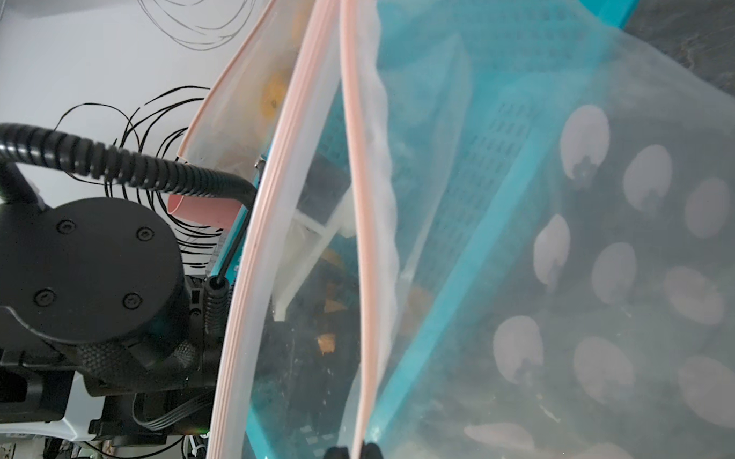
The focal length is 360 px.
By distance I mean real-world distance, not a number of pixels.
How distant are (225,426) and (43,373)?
13.9 cm

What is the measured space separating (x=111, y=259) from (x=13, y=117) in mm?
568

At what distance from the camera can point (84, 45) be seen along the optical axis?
0.521 metres

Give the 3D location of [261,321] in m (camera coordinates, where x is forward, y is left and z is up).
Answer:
(0.091, 0.028, -0.023)

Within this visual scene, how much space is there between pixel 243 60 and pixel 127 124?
38.2 cm

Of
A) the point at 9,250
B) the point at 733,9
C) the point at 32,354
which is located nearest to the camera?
the point at 9,250

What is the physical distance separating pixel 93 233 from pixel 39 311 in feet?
0.102

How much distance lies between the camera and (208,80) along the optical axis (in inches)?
24.62

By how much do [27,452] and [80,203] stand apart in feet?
4.552

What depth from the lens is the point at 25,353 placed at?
0.475 ft

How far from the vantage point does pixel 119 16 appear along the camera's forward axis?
1.755 ft

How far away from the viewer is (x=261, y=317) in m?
0.090

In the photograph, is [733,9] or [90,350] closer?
[90,350]

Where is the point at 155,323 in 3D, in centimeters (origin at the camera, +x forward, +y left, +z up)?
(13.3, 8.2, -3.4)

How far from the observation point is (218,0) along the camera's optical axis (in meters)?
0.601

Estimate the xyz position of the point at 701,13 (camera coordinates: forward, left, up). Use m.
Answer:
(0.243, -0.206, 0.124)

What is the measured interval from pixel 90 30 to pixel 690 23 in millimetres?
677

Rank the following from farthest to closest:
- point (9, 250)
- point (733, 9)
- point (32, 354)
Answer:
point (733, 9) → point (32, 354) → point (9, 250)

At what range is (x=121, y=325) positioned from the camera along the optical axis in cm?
12.4

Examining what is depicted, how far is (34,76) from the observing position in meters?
0.499

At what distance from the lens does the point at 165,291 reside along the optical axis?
0.134 meters

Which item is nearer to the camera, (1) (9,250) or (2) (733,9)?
(1) (9,250)
